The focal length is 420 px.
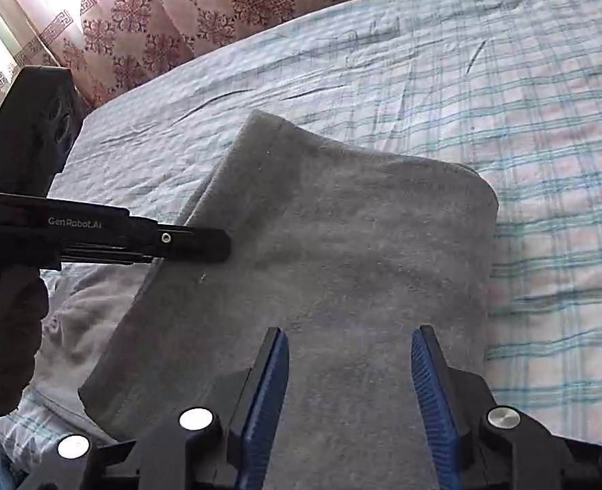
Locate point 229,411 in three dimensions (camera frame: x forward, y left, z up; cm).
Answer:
(8.5, 1.6, -3.5)

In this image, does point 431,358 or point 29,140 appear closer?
point 431,358

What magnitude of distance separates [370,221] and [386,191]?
0.023 m

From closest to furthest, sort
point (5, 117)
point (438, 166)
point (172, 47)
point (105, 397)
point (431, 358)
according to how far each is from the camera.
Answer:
point (431, 358)
point (5, 117)
point (105, 397)
point (438, 166)
point (172, 47)

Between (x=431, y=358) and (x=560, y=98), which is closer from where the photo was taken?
(x=431, y=358)

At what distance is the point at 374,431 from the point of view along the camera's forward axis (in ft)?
0.576

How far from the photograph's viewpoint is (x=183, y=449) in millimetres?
70

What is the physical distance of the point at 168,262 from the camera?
0.237m

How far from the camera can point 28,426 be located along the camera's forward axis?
0.357 metres

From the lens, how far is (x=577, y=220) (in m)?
0.249

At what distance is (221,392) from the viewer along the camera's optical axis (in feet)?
0.302

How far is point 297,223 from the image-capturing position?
0.826ft

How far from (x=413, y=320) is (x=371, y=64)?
1.407 feet

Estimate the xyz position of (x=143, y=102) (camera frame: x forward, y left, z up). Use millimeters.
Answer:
(843, 351, 305)

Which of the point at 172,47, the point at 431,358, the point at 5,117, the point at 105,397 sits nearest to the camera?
the point at 431,358

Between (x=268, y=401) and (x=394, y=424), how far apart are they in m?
0.105

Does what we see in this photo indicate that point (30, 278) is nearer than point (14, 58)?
Yes

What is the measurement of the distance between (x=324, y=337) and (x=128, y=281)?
11.58 inches

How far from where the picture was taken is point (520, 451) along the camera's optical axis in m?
0.062

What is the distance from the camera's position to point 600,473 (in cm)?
5.6

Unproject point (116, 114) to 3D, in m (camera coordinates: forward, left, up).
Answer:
(0.890, 0.438, 0.298)

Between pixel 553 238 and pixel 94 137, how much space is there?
3.062ft

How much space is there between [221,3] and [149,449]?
3.632 feet
